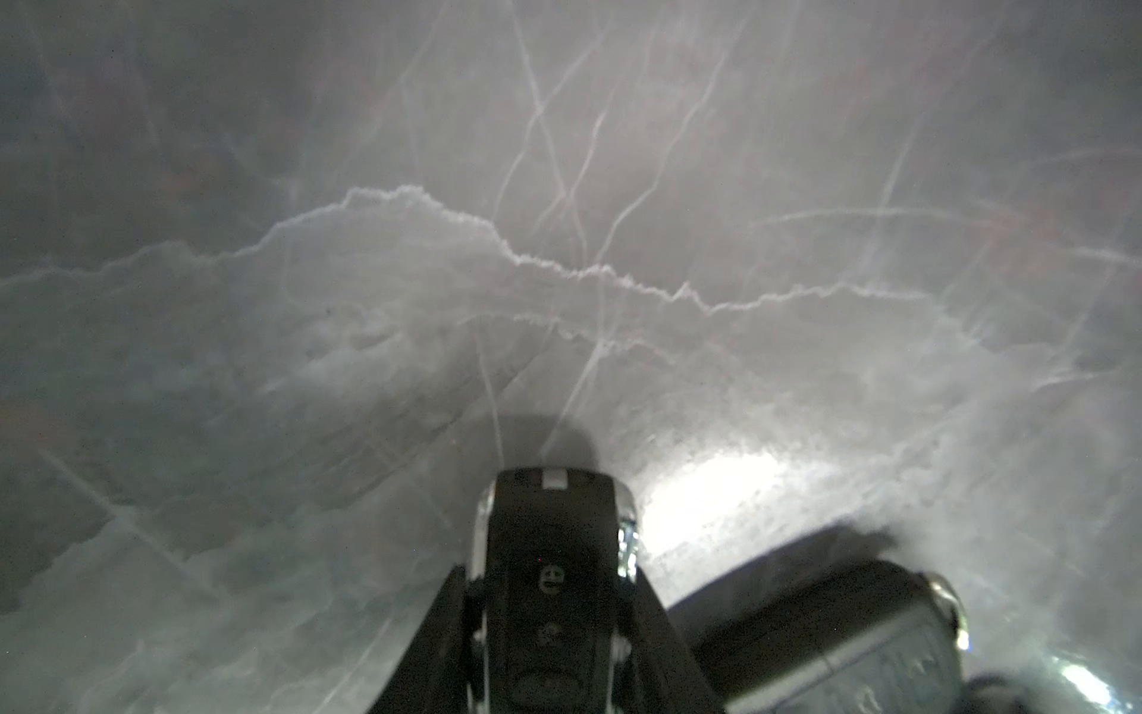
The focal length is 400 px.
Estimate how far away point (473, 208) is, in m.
0.087
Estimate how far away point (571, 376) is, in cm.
9.2
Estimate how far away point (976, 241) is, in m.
0.091
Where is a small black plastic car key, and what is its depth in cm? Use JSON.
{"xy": [553, 569], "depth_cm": 7.3}
